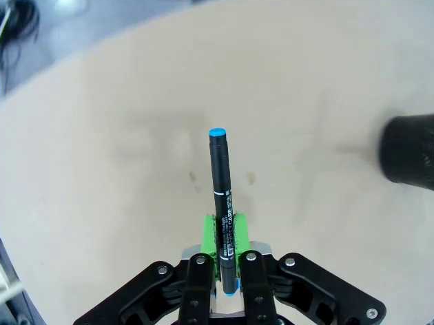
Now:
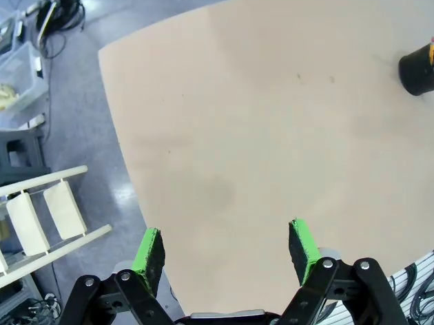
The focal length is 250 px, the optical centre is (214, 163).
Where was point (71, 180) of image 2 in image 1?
hidden
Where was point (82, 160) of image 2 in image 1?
hidden
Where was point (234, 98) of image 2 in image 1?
[100, 205]
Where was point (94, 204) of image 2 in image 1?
hidden
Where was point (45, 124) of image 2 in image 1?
hidden
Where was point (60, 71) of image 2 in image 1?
[14, 84]
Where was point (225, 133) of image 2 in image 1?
[94, 250]
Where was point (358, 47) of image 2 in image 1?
[313, 108]
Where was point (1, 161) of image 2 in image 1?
out of view
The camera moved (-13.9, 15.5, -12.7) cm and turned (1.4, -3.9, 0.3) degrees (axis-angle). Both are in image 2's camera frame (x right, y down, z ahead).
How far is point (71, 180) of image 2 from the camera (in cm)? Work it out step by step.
In image 1: hidden, so can't triangulate
Estimated depth ~ 136.6 cm
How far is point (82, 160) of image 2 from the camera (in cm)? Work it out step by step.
In image 1: hidden, so can't triangulate
Estimated depth ~ 135.1 cm
